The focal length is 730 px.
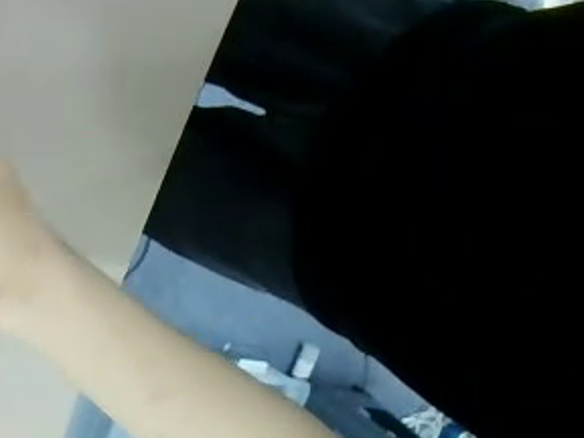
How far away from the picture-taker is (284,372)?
2090 millimetres

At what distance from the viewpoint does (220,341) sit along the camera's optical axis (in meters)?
1.910

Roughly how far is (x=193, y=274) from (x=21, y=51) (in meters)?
1.349

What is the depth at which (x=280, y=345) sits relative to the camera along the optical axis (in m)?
2.061

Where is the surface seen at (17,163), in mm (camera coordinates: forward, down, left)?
(499, -43, 193)

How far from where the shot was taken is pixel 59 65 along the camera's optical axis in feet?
1.638

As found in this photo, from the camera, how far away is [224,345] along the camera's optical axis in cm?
192.0

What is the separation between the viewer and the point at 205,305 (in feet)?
6.066

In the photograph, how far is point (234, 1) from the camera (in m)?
0.580

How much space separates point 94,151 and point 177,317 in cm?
129.9

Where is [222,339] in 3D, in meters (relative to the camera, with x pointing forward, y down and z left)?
(1.907, 0.314, 0.182)

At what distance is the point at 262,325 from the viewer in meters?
1.994

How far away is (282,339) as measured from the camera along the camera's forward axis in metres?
2.063

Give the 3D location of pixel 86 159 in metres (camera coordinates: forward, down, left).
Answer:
(0.535, -0.046, 0.152)
